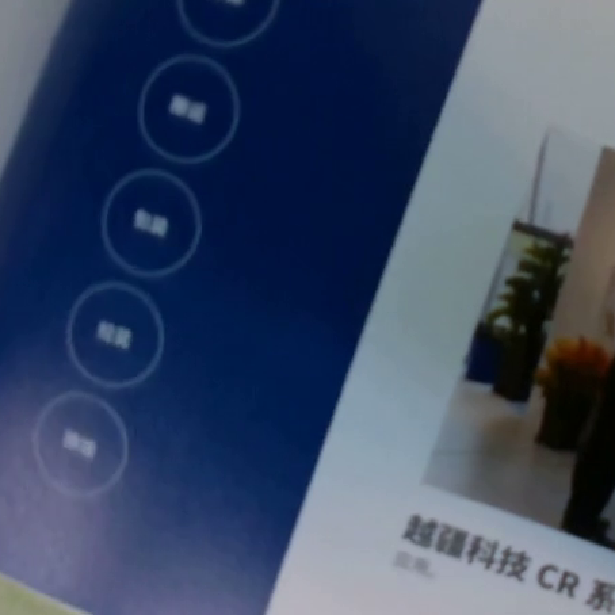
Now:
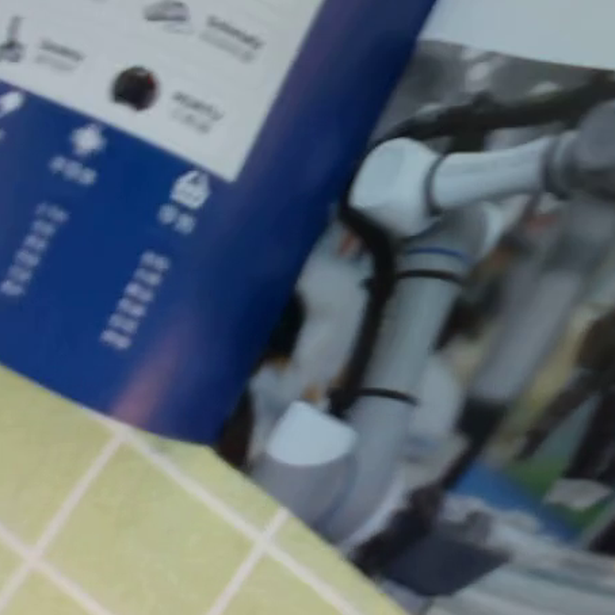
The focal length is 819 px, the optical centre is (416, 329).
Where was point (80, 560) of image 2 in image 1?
out of view
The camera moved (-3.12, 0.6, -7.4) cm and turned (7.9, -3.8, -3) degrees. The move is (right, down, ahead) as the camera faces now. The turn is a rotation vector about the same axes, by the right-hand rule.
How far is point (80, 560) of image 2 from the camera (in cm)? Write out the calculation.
In image 1: out of view, so can't triangulate
Estimated depth ≈ 22.4 cm
